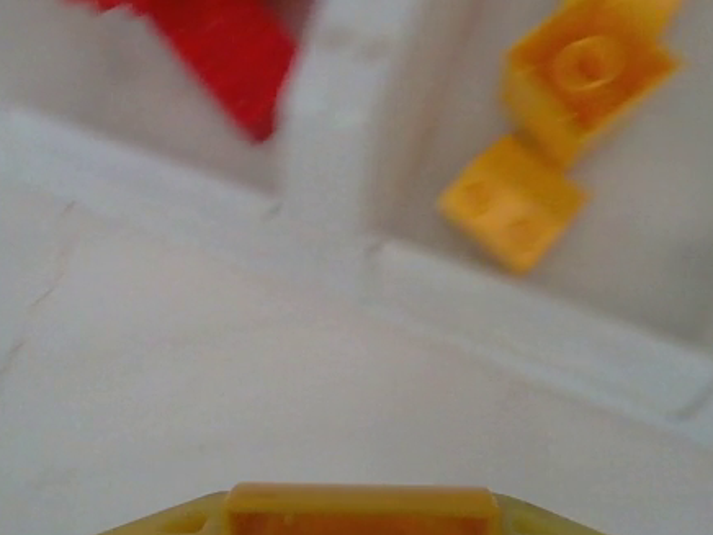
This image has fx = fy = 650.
Q1. With a gradient filter shading the upper part of the frame, which of the yellow cube brick at column 586, row 67 or the yellow-orange lego at column 509, row 200 receives heavier shading?
(A) the yellow-orange lego
(B) the yellow cube brick
A1. (B)

Q2. Would lifting the yellow-orange lego at column 509, row 200 straight up in the picture leave it on the right side of the image?
(A) no
(B) yes
A2. (B)

Q3. From the middle of the image, which direction, left or right, should a sideways sweep go so that it reaches the border having never met the yellow-orange lego at column 509, row 200?
(A) right
(B) left
A3. (B)

Q4. If one arm comes in from the left edge of the photo and another from the right, which arm is farther from the yellow cube brick at column 586, row 67, right or left?
(A) right
(B) left
A4. (B)

